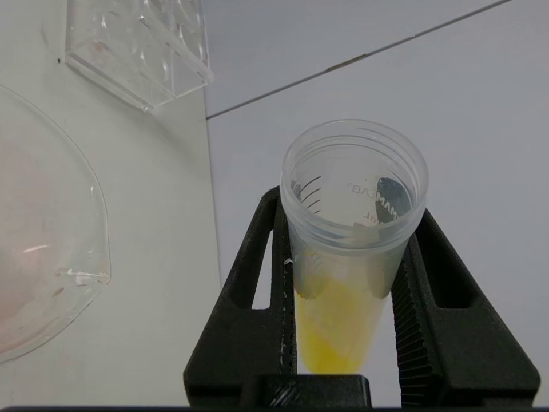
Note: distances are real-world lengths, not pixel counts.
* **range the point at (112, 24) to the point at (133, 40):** 2 cm.
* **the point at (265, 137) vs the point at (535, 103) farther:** The point at (265, 137).
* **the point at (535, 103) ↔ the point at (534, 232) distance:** 11 cm.
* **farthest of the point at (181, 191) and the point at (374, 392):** The point at (181, 191).
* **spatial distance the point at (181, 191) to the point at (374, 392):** 25 cm.
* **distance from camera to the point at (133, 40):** 30 cm.
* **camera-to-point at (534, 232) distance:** 27 cm.
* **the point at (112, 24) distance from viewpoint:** 31 cm.
